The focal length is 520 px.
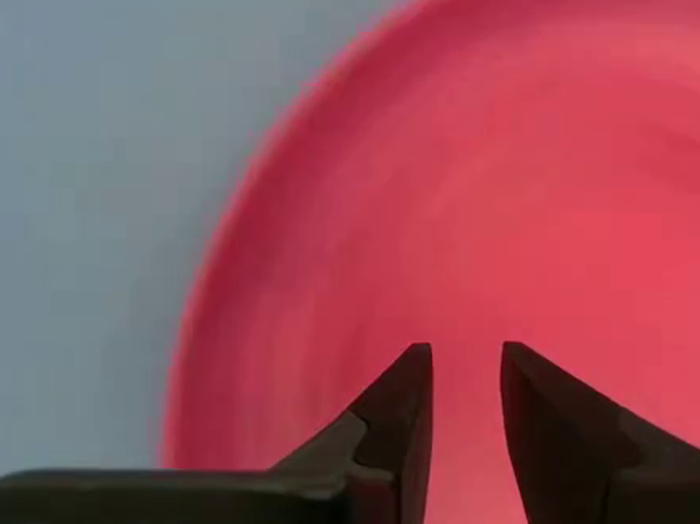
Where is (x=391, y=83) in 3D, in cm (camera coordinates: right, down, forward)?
(1.2, -5.1, 14.9)

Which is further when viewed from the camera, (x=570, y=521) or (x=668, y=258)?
(x=668, y=258)

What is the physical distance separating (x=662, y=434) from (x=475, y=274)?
3.52 inches

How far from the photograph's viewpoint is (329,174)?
0.149 m

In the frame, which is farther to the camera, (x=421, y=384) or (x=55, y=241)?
(x=55, y=241)

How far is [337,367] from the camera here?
0.142 metres

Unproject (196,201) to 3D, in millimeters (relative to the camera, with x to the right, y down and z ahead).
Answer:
(-43, -17, 152)

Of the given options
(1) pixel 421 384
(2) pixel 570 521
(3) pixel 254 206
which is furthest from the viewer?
(3) pixel 254 206

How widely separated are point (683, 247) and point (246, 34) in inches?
5.84

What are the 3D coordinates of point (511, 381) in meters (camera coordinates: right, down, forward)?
(0.027, 0.020, 0.084)

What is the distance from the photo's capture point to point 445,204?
6.02 inches

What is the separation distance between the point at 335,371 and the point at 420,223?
48 millimetres

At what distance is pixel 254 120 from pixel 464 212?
6.7cm

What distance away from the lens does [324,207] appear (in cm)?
14.2

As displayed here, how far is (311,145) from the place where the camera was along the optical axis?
0.148m

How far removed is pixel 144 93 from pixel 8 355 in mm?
79

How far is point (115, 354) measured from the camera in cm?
15.2

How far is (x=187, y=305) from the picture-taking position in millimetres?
153

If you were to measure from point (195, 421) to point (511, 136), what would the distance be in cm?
12.1

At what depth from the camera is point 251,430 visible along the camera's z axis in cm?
13.8

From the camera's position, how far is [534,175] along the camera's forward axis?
0.155 m

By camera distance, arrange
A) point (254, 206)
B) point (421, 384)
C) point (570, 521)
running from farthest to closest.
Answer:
point (254, 206) > point (421, 384) > point (570, 521)

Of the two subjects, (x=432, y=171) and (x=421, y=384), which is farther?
(x=432, y=171)
